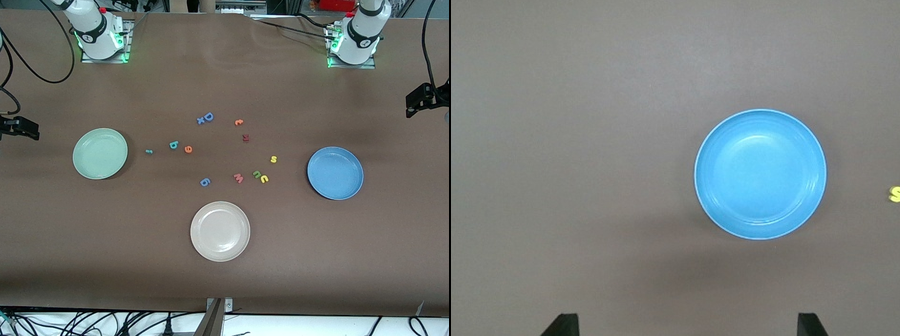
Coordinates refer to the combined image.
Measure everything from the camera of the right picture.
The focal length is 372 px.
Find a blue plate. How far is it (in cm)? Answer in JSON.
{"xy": [759, 174], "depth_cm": 57.2}
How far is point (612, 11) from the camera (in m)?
0.543
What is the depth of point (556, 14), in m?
0.545
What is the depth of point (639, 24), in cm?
54.6
